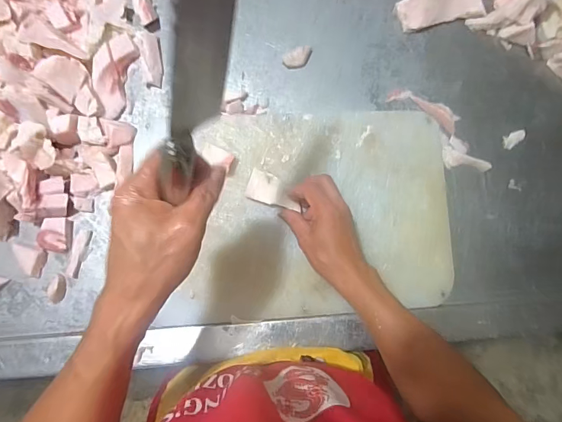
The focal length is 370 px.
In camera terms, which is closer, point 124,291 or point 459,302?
point 124,291

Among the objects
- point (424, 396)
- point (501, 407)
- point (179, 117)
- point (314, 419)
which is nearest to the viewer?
point (179, 117)

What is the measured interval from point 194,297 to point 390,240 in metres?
0.29

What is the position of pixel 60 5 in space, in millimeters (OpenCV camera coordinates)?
(-311, -293, 542)

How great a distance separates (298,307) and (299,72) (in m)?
0.36

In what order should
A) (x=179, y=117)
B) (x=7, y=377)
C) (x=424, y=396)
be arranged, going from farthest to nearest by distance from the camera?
(x=7, y=377), (x=424, y=396), (x=179, y=117)

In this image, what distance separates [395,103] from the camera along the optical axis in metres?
0.57

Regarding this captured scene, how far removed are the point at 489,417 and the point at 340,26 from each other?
1.819 feet

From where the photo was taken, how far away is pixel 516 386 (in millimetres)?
1303

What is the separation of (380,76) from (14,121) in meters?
0.53

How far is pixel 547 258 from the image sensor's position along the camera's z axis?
56.5 centimetres

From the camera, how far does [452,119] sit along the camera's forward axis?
55.9 cm

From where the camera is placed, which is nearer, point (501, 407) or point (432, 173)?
point (501, 407)

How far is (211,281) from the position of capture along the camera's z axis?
52.3 centimetres

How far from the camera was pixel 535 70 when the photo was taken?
592 millimetres

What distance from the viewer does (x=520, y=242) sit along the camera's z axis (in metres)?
0.56

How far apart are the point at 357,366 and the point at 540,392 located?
1.30m

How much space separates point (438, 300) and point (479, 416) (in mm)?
207

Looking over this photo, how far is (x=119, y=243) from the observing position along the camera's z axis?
10.99 inches

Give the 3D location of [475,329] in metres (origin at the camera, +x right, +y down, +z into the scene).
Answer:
(0.283, 0.172, 0.524)

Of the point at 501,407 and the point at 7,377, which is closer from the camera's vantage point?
the point at 501,407

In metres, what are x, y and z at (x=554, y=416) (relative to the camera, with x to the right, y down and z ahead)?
(1.022, 0.768, 1.333)

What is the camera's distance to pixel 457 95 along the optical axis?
577mm
